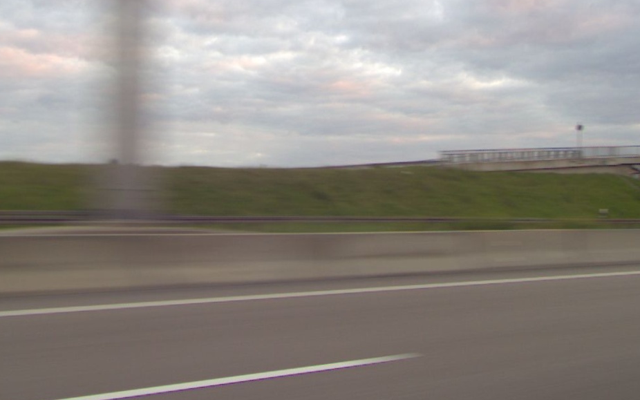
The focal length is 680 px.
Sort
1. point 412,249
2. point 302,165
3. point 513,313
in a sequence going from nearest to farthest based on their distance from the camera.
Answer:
point 513,313 → point 412,249 → point 302,165

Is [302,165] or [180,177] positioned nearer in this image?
[180,177]

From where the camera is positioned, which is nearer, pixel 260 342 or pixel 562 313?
pixel 260 342

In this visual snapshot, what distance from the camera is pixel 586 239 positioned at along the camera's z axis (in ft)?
55.3

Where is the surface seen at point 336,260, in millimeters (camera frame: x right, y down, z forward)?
(275, 1059, 12362)

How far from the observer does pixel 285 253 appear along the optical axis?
1177cm

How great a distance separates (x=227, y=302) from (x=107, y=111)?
3852 mm

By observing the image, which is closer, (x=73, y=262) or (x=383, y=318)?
(x=383, y=318)

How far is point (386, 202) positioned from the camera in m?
44.0

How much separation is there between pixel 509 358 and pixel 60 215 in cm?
2731

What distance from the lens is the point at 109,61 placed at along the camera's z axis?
35.9ft

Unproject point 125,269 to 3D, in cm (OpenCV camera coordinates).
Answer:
(-292, 100, 995)

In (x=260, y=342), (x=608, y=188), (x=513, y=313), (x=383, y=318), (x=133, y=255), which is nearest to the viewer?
(x=260, y=342)

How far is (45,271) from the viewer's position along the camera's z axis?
9.25 meters

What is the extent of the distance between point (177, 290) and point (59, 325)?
2810 mm

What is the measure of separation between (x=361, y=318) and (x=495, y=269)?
6915 mm

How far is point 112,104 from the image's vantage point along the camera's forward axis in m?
10.8

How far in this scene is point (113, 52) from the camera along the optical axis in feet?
35.6

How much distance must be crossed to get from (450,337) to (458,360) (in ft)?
3.57

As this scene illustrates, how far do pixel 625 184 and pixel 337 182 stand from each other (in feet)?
109

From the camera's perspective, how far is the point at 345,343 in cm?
697

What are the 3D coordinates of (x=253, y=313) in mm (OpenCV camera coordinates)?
(-853, 1379, 8546)

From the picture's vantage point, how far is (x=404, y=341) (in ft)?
23.7
